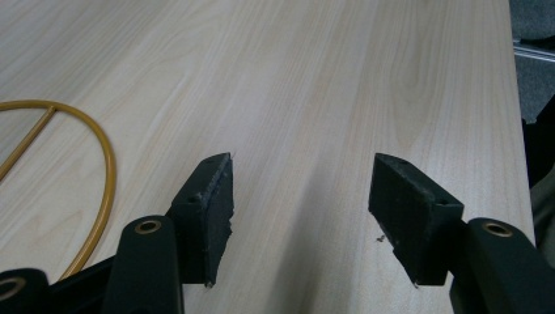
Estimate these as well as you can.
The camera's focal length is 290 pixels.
Operator: Find the distance between pixel (140, 117) and the camera.
A) 0.095 m B) 0.192 m
Robot: B)
Operator: Between pixel (305, 250) and pixel (80, 88), which is nearer the lens?
A) pixel (305, 250) B) pixel (80, 88)
Robot: A)
Operator: Checking: how far is pixel (482, 172) from pixel (385, 131)?
A) 0.060 m B) 0.115 m C) 0.031 m
Robot: A)
